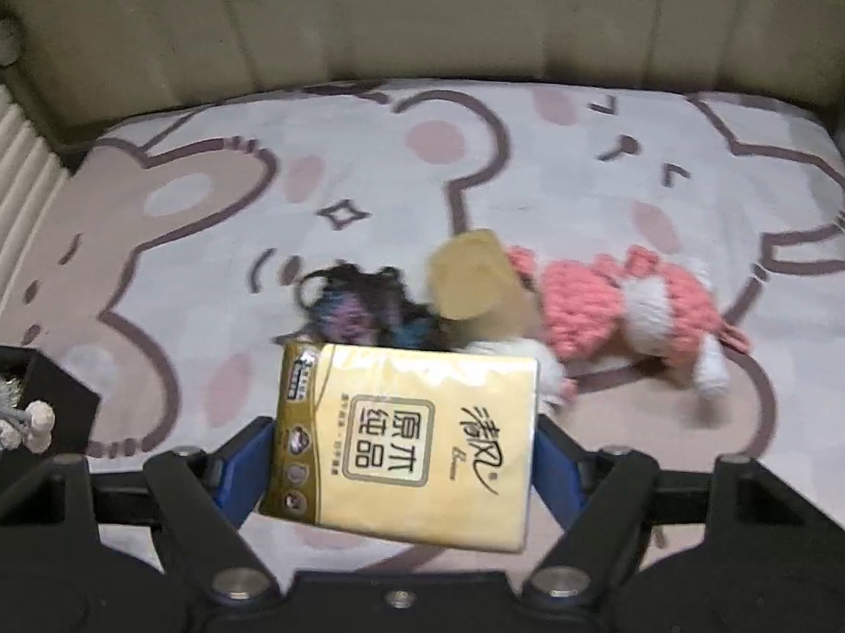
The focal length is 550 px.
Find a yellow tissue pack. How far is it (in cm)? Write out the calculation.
Location: (391, 442)
Edge pixels: (390, 539), (407, 350)
Apparent size = √((407 − 390)² + (539 − 350)²) = 190 px
Real size ≈ 4.7 cm
Distance from the camera = focal length × real size ÷ apparent size = 550 × 4.7 ÷ 190 = 13.6 cm
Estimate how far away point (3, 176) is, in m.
0.398
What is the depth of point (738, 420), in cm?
26.8
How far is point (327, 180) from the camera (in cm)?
40.3
